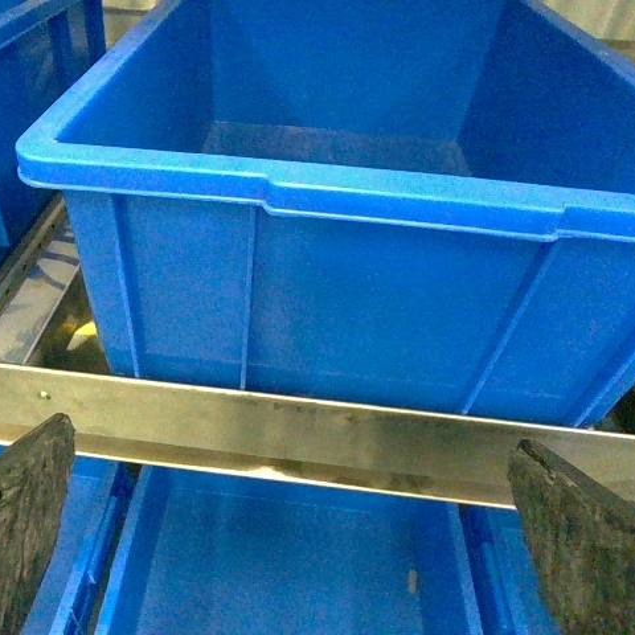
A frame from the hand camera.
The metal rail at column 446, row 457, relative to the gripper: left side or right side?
right
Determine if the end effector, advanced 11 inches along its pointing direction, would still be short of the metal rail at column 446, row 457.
no
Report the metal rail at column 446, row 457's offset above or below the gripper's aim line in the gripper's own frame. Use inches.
5.9 down
